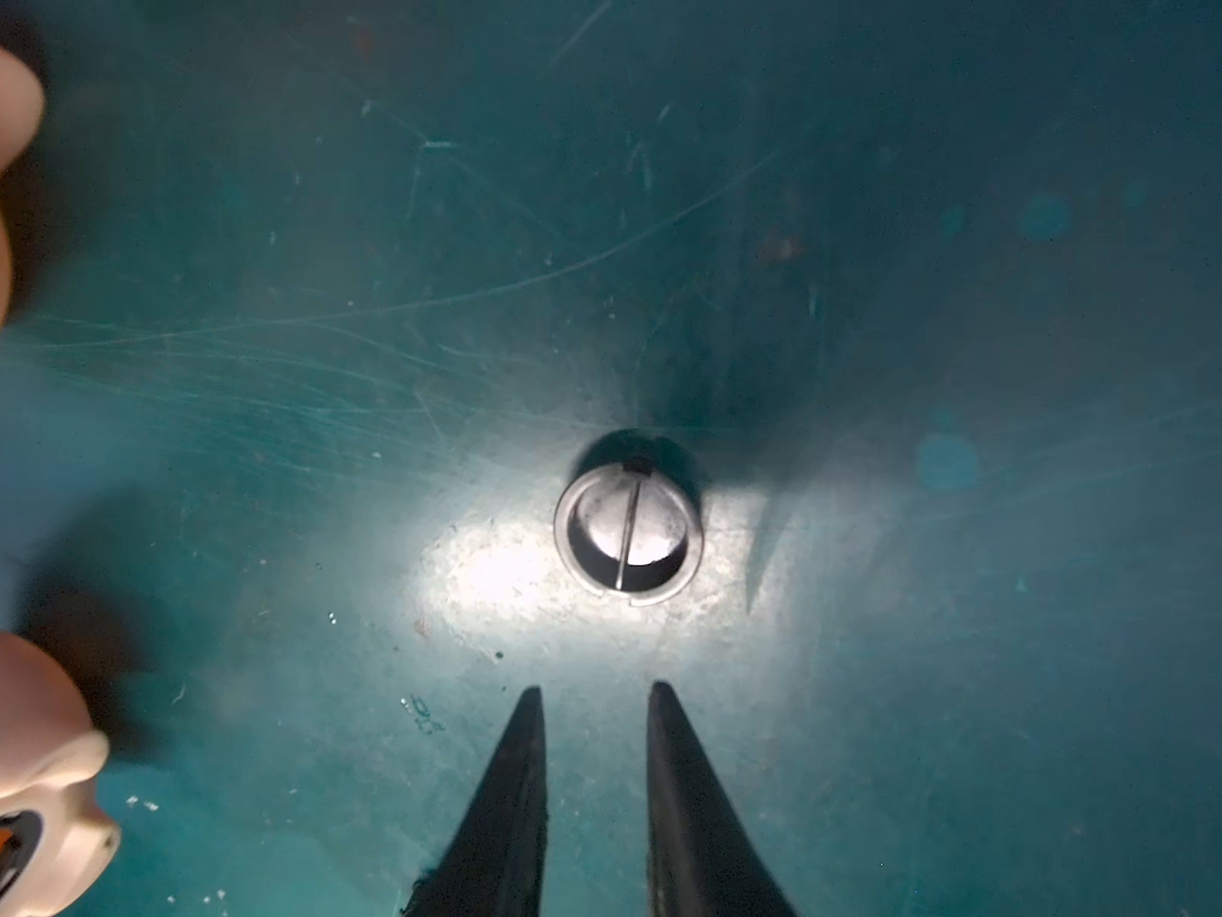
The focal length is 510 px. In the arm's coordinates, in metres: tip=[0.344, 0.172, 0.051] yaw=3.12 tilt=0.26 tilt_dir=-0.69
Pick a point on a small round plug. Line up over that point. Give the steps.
Small round plug: pixel (628, 520)
Going straight down, the gripper lands at: (617, 598)
Error right in the picture ≈ 0.003 m
Error up in the picture ≈ 0.020 m
Picture right, in the arm's axes = (cos(yaw), sin(yaw)) = (cos(3.12), sin(3.12)) = (-1.000, 0.022)
Picture up, in the arm's axes = (-sin(yaw), cos(yaw)) = (-0.022, -1.000)
Move = error right × picture right + error up × picture up = 0.003 × (-1.000, 0.022) + 0.020 × (-0.022, -1.000) = (-0.003, -0.020) m
Goal = tip + move = (0.344, 0.172) + (-0.003, -0.020) = (0.341, 0.152) m
Length of the move = √((-0.003)² + (-0.020)²) = 0.02022 m
Already lined up (within 0.02 m)? 0.02022 ≥ 0.02, so no
